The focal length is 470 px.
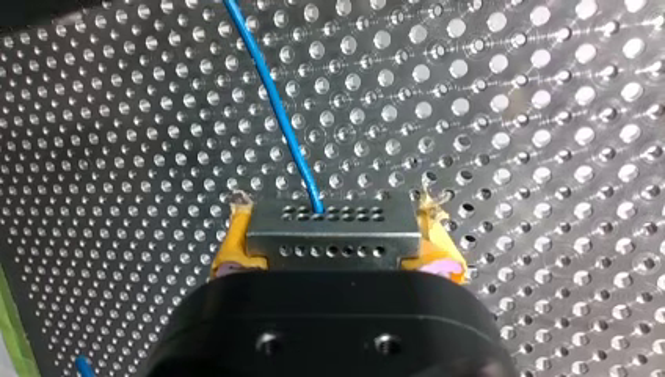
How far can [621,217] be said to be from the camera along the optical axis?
0.256 m

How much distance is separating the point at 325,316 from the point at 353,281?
0.035ft

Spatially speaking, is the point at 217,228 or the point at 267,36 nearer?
the point at 267,36

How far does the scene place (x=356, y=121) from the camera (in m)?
0.288

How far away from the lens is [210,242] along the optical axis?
14.33 inches

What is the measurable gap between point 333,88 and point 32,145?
0.285 m

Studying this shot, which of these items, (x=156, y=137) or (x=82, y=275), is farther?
(x=82, y=275)

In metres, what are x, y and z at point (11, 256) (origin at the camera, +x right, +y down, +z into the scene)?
(-0.320, 0.055, 0.470)

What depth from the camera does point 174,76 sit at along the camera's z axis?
32.7cm

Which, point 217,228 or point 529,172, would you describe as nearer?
point 529,172

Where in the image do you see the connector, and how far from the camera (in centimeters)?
[330, 236], 11.5 centimeters

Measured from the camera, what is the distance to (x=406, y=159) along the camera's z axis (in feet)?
0.932

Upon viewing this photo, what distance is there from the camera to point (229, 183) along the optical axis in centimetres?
34.1

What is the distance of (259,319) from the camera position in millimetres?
79

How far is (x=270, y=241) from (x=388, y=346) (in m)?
0.050

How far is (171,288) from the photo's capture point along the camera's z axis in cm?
39.7

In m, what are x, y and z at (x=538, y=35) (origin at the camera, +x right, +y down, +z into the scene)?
(0.102, -0.083, 0.237)
